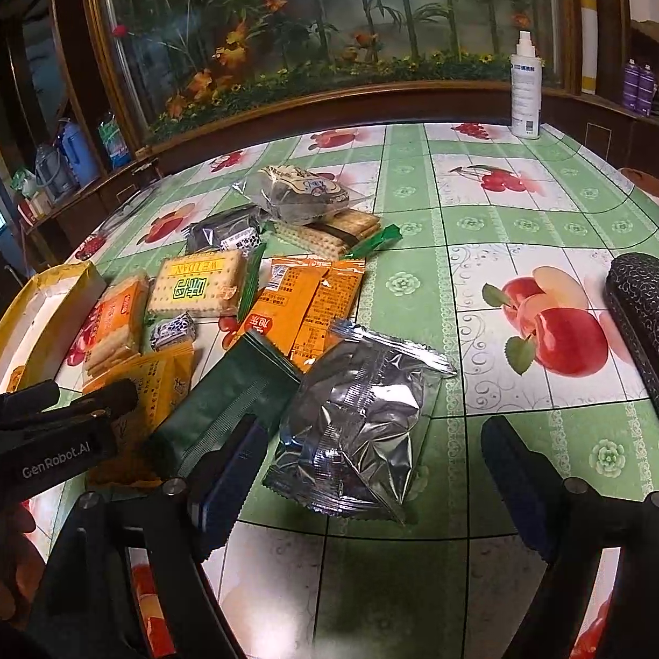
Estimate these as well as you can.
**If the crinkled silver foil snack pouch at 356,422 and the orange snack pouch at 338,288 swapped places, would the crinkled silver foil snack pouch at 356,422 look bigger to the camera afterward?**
no

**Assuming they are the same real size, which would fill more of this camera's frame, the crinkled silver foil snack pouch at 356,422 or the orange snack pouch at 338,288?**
the crinkled silver foil snack pouch

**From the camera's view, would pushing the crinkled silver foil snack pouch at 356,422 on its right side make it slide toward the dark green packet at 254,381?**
yes

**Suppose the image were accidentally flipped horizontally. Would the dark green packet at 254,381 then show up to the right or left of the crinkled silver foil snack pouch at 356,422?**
right

